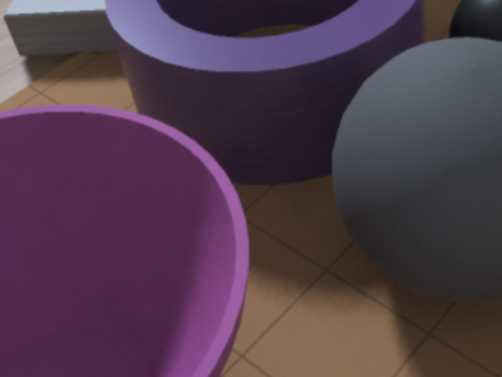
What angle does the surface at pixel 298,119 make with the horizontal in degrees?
90

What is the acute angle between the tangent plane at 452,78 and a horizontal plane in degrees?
10

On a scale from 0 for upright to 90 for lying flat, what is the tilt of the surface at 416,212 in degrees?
27

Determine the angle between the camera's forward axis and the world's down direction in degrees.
44

